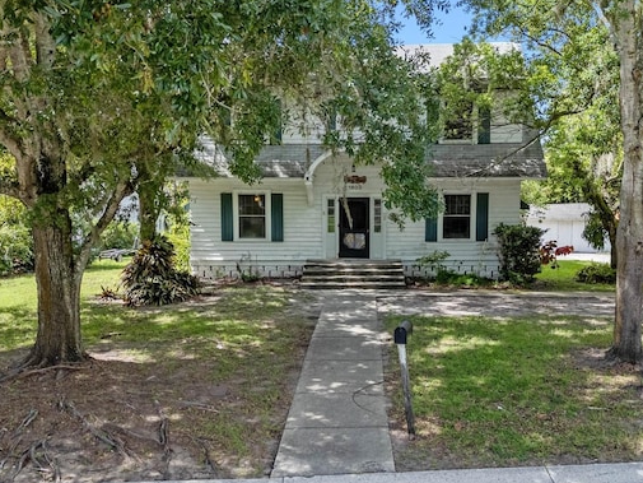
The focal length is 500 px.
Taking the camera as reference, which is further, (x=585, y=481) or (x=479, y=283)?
(x=479, y=283)

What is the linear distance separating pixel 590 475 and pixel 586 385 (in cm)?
214

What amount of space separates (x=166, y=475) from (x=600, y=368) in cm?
527

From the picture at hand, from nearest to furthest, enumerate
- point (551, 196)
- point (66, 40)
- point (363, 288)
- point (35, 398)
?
point (66, 40), point (35, 398), point (363, 288), point (551, 196)

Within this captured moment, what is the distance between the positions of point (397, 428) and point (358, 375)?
5.57 feet

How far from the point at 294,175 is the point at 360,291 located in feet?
12.1

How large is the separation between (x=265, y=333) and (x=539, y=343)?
4544 mm

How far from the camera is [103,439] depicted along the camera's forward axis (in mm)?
4710

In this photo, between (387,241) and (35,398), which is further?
(387,241)

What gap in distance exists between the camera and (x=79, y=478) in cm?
415

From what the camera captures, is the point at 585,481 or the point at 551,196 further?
the point at 551,196

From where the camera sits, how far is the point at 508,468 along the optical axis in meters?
3.99

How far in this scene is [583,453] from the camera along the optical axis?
4.19 meters

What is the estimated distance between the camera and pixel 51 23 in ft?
12.6

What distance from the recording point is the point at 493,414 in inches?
198

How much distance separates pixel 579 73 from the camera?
9.12m

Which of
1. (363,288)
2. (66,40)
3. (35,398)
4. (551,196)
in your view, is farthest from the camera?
(551,196)

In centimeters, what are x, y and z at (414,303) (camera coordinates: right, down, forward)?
(212, 142, 1130)

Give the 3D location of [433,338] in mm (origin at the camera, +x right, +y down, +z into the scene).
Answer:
(1852, 1596, 8188)

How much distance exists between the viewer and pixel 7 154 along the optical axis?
812 centimetres

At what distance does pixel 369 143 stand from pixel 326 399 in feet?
9.82

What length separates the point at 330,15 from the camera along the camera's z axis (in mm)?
4446

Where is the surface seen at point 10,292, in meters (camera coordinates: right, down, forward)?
(-8.30, 1.37, 14.10)
